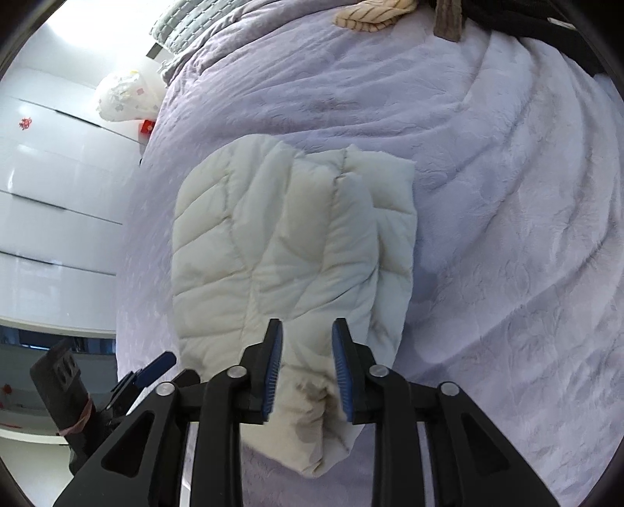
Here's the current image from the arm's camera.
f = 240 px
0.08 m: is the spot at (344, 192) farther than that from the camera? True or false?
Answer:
true
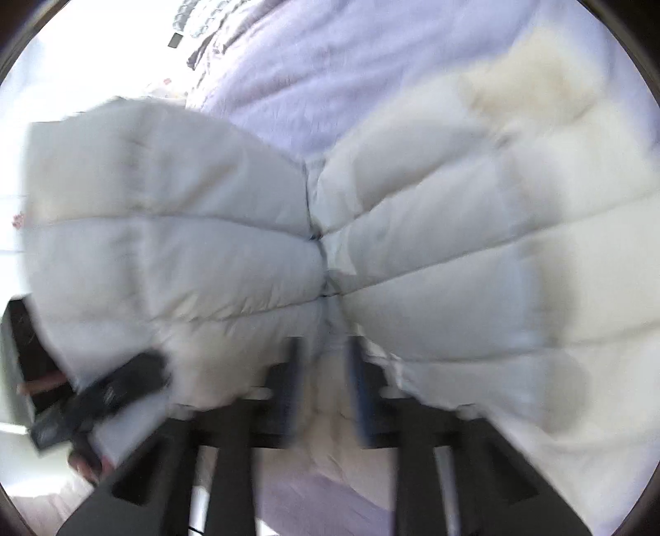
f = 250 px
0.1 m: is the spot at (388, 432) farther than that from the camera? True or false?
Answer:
false
